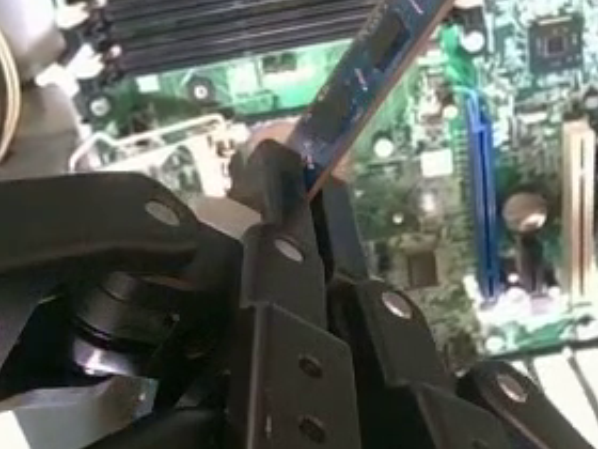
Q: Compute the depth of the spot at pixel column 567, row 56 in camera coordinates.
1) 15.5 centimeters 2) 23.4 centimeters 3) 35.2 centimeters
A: 3)
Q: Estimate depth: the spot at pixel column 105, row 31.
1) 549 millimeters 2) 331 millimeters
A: 2)
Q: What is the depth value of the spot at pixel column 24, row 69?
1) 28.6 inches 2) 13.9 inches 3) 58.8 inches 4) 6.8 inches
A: 2)
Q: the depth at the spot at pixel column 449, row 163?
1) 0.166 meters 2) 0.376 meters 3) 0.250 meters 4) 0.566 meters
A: 2)
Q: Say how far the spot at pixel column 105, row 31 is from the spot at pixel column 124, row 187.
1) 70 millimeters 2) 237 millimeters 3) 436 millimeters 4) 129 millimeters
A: 2)
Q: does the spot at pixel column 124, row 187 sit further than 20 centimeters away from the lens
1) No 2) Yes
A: 1)
